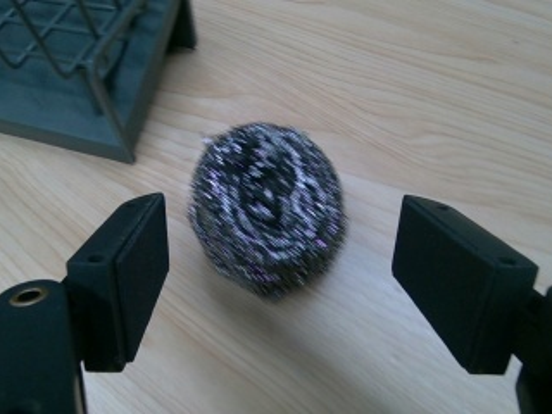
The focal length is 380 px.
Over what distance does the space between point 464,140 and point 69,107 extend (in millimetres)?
202

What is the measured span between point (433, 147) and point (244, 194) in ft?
0.367

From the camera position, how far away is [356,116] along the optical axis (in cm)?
20.5

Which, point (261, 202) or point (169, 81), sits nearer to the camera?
point (261, 202)

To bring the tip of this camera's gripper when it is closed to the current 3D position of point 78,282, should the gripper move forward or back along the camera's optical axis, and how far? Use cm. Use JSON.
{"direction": "back", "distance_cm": 4.8}

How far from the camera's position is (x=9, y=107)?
186mm

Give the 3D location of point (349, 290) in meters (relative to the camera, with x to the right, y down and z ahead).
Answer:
(0.030, 0.035, 0.159)

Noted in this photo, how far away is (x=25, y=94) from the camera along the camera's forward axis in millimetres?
186

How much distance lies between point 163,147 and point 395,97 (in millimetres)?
130

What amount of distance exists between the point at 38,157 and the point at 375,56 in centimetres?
20.0

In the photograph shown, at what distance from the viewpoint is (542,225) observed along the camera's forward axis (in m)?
0.175

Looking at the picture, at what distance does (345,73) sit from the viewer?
0.221m

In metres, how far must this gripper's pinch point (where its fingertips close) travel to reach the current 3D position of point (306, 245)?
0.024

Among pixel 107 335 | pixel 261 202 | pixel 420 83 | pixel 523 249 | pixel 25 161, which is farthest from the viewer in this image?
pixel 420 83

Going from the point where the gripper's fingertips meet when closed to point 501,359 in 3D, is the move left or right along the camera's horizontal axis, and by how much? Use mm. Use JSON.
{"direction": "right", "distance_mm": 42}

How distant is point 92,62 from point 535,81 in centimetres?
23.0

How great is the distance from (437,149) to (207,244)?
128 mm

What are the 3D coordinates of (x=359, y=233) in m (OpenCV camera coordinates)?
(0.037, 0.012, 0.172)

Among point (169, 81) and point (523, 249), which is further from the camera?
point (169, 81)

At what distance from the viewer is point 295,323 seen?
0.499 feet

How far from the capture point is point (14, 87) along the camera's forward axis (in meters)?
0.186

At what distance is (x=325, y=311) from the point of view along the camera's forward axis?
15.5 centimetres

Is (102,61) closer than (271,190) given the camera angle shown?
No

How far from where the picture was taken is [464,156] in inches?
7.60

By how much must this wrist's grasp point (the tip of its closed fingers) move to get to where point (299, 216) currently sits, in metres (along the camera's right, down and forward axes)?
(0.007, -0.003, 0.023)

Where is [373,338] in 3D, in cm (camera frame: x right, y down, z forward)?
(3.8, 5.2, 15.0)

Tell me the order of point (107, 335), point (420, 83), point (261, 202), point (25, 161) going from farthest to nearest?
point (420, 83), point (25, 161), point (261, 202), point (107, 335)
